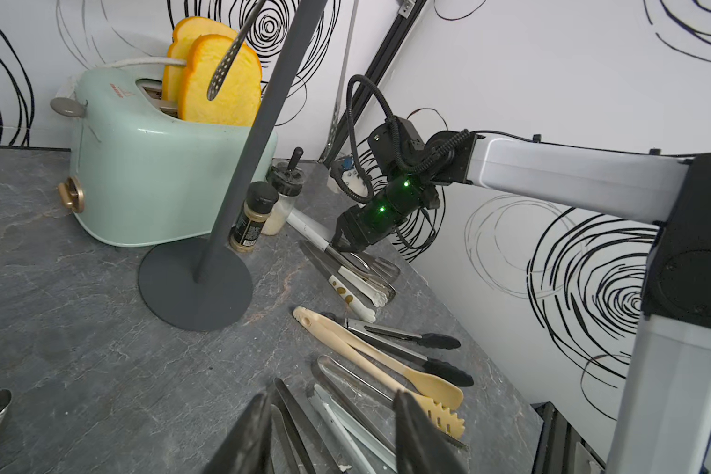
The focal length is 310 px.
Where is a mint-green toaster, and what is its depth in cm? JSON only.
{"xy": [144, 188], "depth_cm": 33.5}
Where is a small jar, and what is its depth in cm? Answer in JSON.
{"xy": [260, 202], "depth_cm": 42.6}
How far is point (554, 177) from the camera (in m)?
0.336
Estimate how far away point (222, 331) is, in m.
0.379
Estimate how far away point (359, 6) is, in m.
0.637
